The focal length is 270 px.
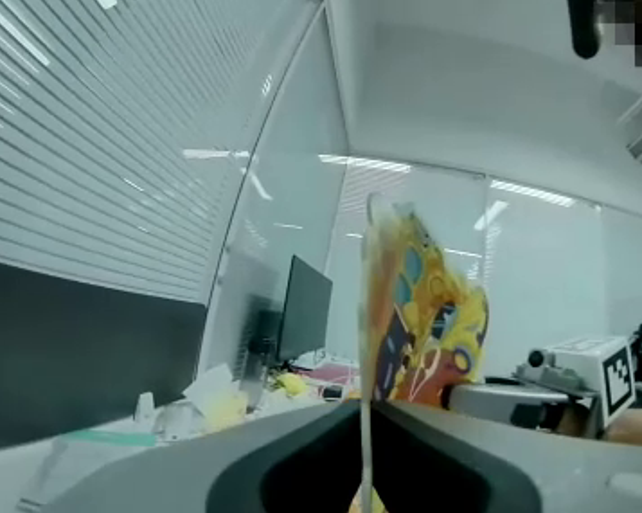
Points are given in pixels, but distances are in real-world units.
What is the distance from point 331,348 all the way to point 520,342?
1.492 meters

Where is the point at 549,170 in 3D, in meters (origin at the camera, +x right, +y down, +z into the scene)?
(2.056, -0.830, 1.909)

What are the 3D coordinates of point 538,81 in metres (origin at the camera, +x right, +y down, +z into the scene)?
(2.246, -1.935, 2.065)

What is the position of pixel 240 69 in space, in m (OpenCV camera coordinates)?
(-0.241, -0.525, 0.685)

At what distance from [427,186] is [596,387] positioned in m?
2.245

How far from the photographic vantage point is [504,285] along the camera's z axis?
1.840 m

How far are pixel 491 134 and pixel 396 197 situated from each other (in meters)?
1.124

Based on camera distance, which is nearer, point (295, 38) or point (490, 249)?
point (295, 38)

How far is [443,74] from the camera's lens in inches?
89.64

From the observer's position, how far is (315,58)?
3.887 ft

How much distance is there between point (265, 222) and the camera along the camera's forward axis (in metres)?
1.027

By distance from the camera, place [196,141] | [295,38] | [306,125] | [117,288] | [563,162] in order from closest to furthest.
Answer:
[117,288], [196,141], [295,38], [306,125], [563,162]

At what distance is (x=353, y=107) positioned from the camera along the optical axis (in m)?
2.093

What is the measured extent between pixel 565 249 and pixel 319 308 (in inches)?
86.97

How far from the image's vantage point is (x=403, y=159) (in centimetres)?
218.7

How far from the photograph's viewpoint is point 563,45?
1.779 m

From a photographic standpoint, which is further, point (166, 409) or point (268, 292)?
point (268, 292)

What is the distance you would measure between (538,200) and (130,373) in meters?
2.842

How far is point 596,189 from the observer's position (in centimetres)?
177.3

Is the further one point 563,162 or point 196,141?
point 563,162

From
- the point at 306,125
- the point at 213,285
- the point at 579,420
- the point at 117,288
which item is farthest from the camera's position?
the point at 306,125

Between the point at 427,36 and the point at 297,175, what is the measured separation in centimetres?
266.8

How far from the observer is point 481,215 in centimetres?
200.9
